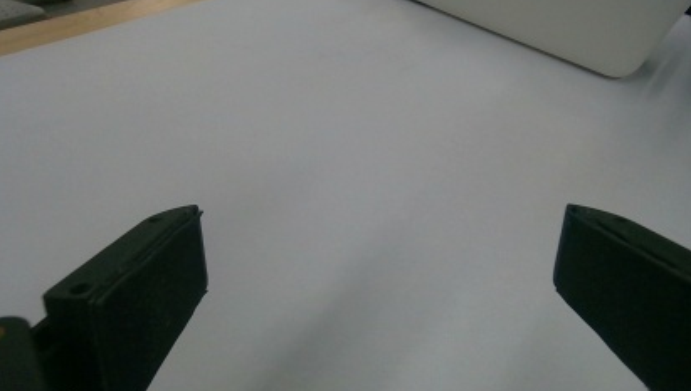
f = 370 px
which one closer to camera, point (x=369, y=125) or point (x=426, y=336)? Return JSON. Answer: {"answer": "point (x=426, y=336)"}
which one closer to camera, point (x=179, y=57) or point (x=481, y=262)? Return JSON. Answer: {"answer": "point (x=481, y=262)"}
which one closer to camera, point (x=234, y=126) or point (x=17, y=36)? Return JSON. Answer: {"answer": "point (x=234, y=126)"}
Does point (x=315, y=31) fall at a range of less than 20 cm from the camera? Return JSON. Answer: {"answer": false}
What is the direct line distance between point (x=234, y=126) and point (x=481, y=262)? Report lengths in cm. A rough figure will do. Return JSON. Answer: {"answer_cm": 17}
